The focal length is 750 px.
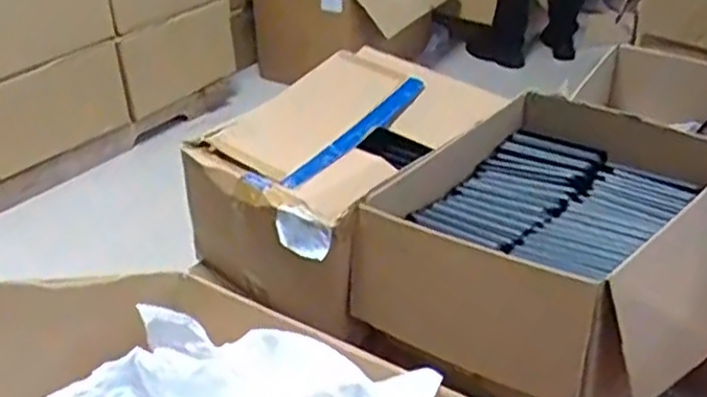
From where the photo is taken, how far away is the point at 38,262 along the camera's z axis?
226.8 cm

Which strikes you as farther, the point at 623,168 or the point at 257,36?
the point at 257,36

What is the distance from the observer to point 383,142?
1.36 m

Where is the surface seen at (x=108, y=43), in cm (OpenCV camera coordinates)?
(-71.6, -45.3, 218.5)

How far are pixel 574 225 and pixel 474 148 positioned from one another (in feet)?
0.65

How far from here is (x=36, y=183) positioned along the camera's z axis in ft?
7.20

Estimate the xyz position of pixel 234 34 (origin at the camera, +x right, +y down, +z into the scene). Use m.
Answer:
(-0.417, -0.575, 2.630)

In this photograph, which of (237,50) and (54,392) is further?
(237,50)

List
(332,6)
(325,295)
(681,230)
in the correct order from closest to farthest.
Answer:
(681,230) < (325,295) < (332,6)

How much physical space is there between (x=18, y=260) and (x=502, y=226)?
5.363ft

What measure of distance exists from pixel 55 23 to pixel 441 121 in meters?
1.17

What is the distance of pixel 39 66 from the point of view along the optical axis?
2.07m

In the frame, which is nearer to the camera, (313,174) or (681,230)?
(681,230)

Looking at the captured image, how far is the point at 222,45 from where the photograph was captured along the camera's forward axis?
2.53 meters

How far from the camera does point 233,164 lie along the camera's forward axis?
123.4 cm

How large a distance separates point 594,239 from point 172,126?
69.82 inches

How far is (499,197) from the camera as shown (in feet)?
4.06

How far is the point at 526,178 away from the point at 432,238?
29.7 cm

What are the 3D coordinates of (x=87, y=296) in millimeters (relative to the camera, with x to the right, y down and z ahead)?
(-244, 90, 686)

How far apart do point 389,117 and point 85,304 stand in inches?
32.13

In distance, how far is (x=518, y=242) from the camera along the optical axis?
1130mm

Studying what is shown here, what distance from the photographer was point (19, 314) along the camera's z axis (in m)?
0.63

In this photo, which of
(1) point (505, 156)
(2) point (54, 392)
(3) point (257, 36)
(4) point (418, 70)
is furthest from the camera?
(3) point (257, 36)
